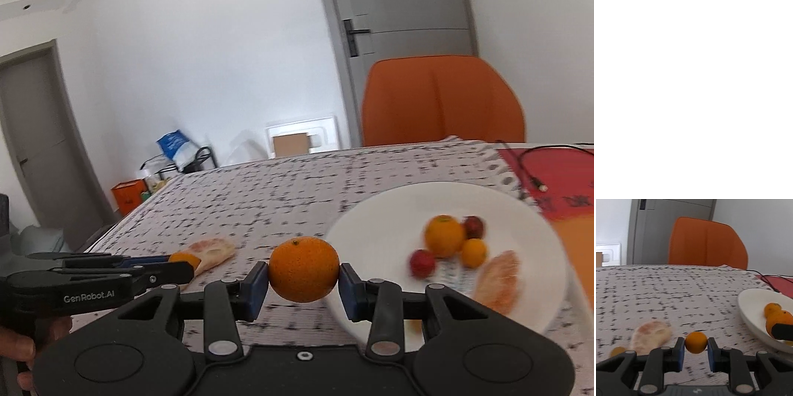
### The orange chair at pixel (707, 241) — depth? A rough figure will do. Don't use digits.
eighty-three centimetres

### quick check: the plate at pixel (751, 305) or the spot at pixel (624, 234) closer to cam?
the plate at pixel (751, 305)

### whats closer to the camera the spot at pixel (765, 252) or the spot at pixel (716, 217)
the spot at pixel (765, 252)

